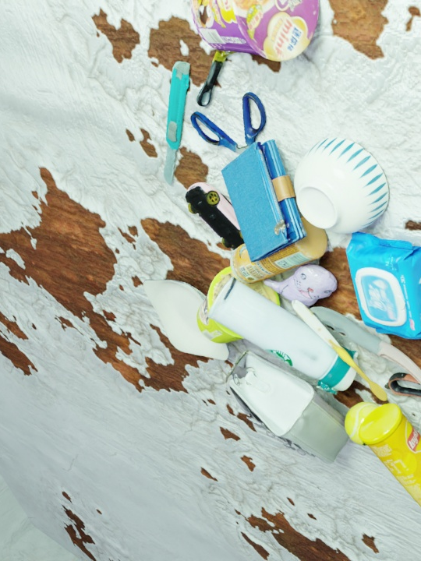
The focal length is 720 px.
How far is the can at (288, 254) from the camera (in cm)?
96.6
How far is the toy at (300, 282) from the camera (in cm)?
99.2
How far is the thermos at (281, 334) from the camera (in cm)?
101.3
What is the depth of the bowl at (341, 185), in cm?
84.1
